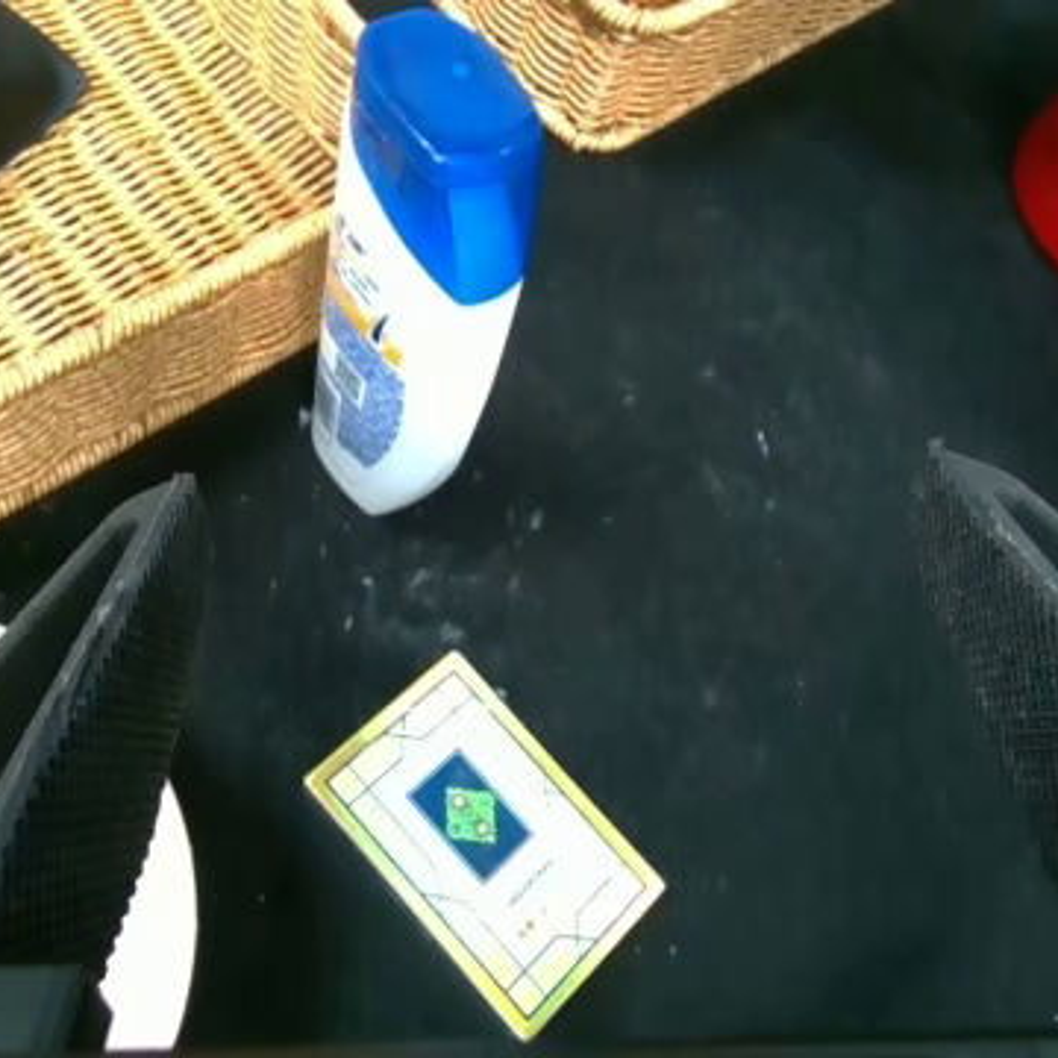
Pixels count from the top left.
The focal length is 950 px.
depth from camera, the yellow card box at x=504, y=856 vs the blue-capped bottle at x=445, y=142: farther
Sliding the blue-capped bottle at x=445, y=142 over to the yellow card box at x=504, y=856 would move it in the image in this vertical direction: down.
